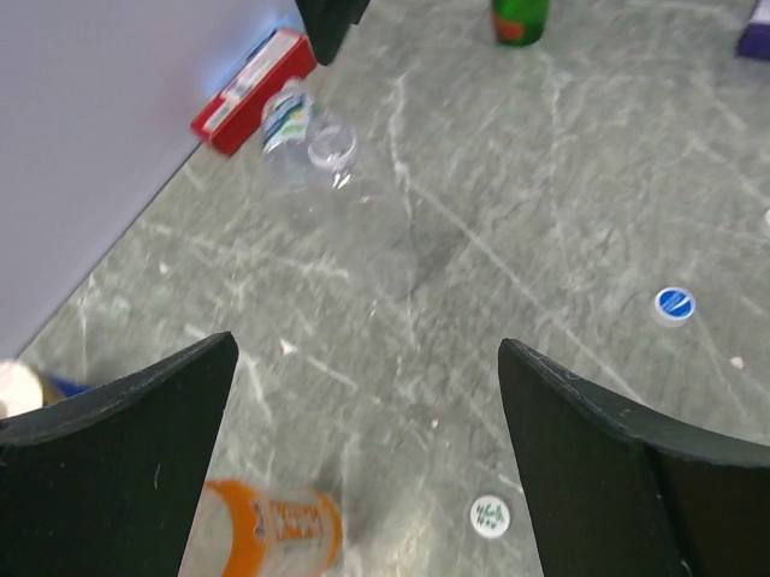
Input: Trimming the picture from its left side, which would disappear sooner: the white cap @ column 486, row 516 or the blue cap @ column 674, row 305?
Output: the white cap
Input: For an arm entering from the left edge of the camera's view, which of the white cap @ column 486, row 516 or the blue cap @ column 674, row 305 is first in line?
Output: the white cap
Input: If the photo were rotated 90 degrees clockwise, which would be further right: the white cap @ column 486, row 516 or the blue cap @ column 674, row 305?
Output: the blue cap
